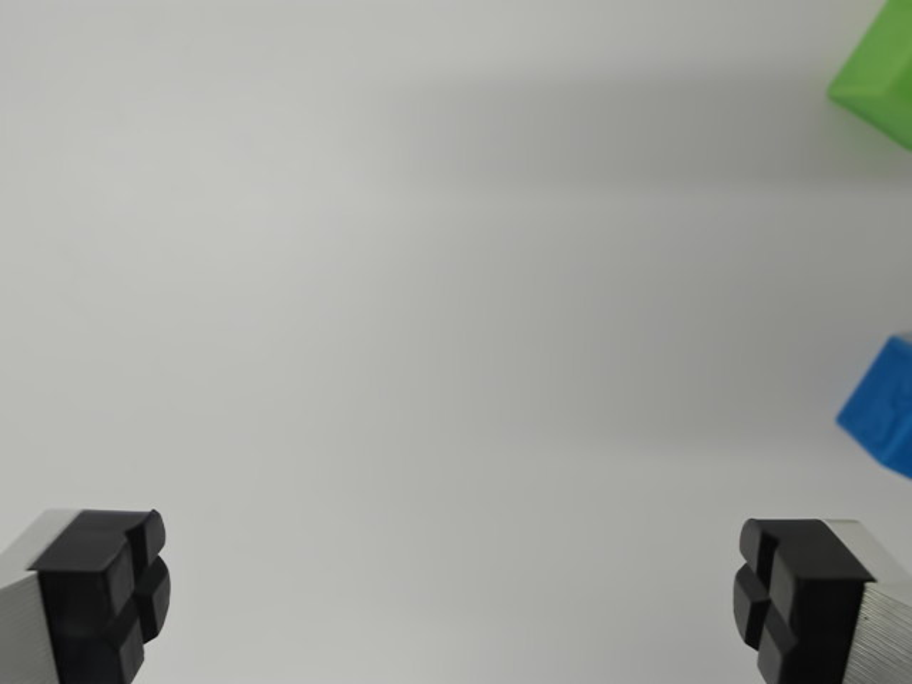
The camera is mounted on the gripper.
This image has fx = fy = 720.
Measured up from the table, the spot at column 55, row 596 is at 29.4 centimetres.
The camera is 37.3 centimetres above the table.
